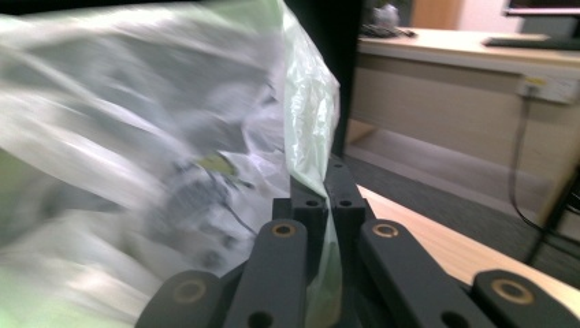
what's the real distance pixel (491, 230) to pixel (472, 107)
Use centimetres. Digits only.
58.0
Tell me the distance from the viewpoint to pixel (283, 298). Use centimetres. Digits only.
5.1
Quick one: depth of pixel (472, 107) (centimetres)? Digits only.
136.2
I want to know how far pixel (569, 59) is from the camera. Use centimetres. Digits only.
108.3
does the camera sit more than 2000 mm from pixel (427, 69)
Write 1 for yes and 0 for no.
0
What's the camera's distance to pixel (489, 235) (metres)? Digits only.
1.339
